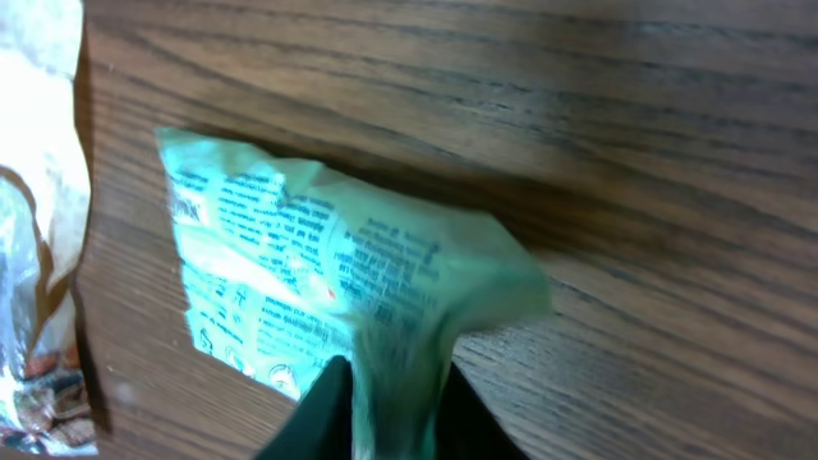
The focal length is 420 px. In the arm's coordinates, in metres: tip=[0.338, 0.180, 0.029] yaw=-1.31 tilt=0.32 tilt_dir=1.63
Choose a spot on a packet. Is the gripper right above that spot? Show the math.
Packet: pixel (336, 267)
Where the gripper would land: (442, 300)
Error right in the image ≈ -0.023 m
Error up in the image ≈ 0.020 m
Image right, in the arm's axes = (cos(yaw), sin(yaw)) = (cos(-1.31), sin(-1.31)) = (0.258, -0.966)
Image up, in the arm's axes = (-sin(yaw), cos(yaw)) = (0.966, 0.258)
Move = error right × image right + error up × image up = -0.023 × (0.258, -0.966) + 0.020 × (0.966, 0.258) = (0.013, 0.027) m
Target = tip + move = (0.338, 0.180) + (0.013, 0.027) = (0.351, 0.207) m
Length of the move = √(0.013² + 0.027²) = 0.030 m
Lined up (within 0.02 m)? 0.030 ≥ 0.02, so no
